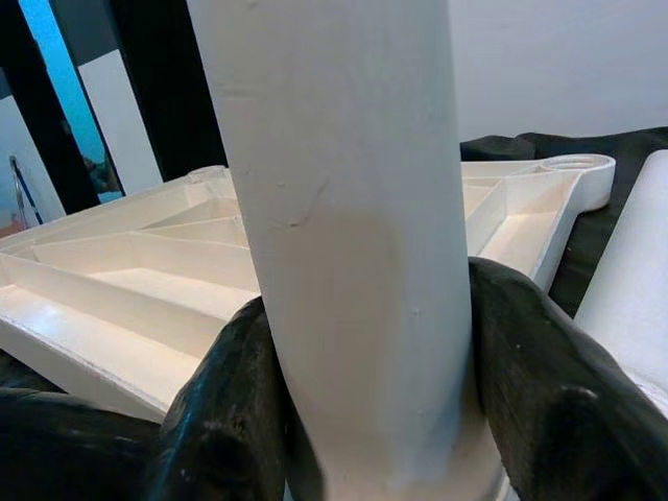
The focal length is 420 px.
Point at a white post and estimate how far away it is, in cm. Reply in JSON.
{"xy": [332, 94], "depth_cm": 5.6}
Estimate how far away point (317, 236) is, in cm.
6.0
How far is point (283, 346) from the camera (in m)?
0.069
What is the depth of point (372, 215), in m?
0.059
